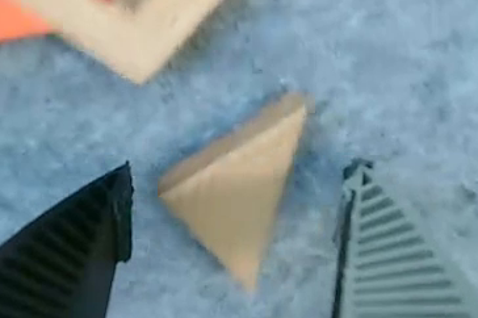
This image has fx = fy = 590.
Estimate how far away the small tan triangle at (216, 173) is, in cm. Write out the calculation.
Real span: about 2.2 cm
Edges: (179, 162), (283, 194)
Apparent span = sqrt((283 - 179)^2 + (194 - 162)^2) = 109 px
Depth = focal length * real span / apparent span = 590 * 2.2 / 109 = 11.9 cm
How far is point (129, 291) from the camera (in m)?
0.138
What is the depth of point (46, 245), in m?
0.100
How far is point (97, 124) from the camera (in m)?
0.117
